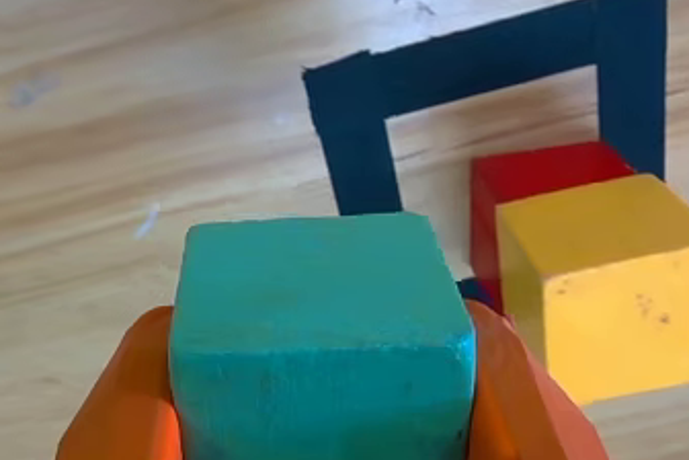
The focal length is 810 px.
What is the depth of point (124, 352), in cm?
12.3
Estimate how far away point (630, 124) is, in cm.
24.2
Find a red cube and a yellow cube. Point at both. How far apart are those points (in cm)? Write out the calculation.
Red cube: pixel (513, 177), depth ~ 23.3 cm
Yellow cube: pixel (614, 265), depth ~ 17.6 cm
Gap across the image ~ 2.7 cm
Depth gap = 23.3 - 17.6 = 5.7 cm
Distance = sqrt(gap across the image**2 + depth gap**2) = sqrt(2.7**2 + 5.7**2) = 6.3 cm
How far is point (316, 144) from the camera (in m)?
0.24
